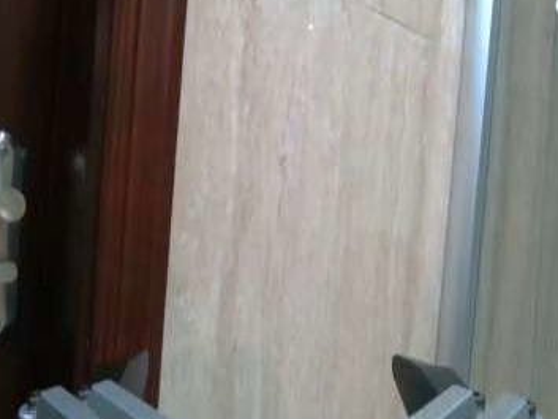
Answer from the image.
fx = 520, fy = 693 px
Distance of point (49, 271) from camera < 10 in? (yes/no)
No

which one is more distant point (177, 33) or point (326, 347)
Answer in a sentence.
Point (326, 347) is the more distant one.

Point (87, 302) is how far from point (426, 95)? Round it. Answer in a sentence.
They're about 20 in apart.

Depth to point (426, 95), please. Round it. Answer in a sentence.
Its depth is about 29 in.

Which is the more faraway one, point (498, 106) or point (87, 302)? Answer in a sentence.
Point (498, 106) is the farther one.

